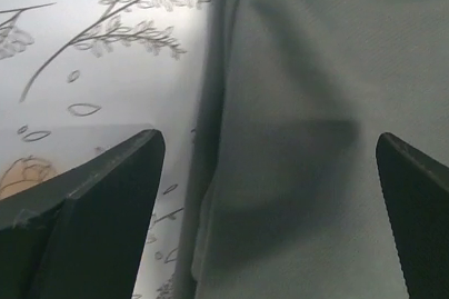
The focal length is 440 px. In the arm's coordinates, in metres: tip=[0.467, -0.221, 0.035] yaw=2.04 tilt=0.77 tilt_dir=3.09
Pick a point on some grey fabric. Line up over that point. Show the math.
Grey fabric: at (442, 11)
Where the gripper would land: (266, 140)
Gap right in the image: about 0.070 m
Gap up in the image: about 0.042 m
Image right, in the arm's axes = (cos(yaw), sin(yaw)) = (cos(2.04), sin(2.04)) = (-0.452, 0.892)
Image up, in the arm's axes = (-sin(yaw), cos(yaw)) = (-0.892, -0.452)
Move = gap right * image right + gap up * image up = 0.070 * (-0.452, 0.892) + 0.042 * (-0.892, -0.452) = (-0.069, 0.043) m
Target = tip + move = (0.467, -0.221) + (-0.069, 0.043) = (0.398, -0.178) m
Distance to move = sqrt((-0.069)^2 + 0.043^2) = 0.081 m
Already lined up (within 0.02 m)? 0.081 >= 0.02, so no
